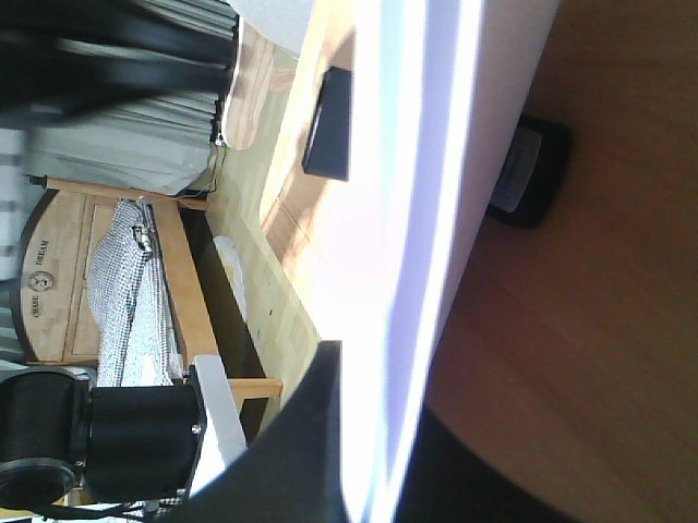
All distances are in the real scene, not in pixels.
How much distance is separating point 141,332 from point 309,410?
2140 millimetres

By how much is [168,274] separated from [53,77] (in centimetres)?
203.4

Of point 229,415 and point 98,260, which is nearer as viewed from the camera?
point 229,415

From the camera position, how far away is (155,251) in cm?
225.4

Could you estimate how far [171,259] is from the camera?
7.368ft

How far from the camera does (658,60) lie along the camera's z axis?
159mm

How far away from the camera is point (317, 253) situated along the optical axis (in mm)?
351

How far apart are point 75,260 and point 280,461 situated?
2.783 metres

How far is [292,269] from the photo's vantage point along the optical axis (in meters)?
0.385

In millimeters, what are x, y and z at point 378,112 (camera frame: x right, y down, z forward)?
(4, -16, 68)

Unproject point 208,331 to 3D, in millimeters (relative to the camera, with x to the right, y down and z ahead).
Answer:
(-500, 324, 1946)

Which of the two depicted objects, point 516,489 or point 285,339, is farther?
point 285,339

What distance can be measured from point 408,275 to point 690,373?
0.112 meters

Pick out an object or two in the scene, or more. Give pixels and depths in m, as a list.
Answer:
- sheet (436, 271): 0.072 m

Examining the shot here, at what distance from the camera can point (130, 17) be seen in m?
0.175

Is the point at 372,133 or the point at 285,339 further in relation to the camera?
the point at 285,339

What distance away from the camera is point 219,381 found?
1.535 ft

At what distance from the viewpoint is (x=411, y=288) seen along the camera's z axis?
71 millimetres
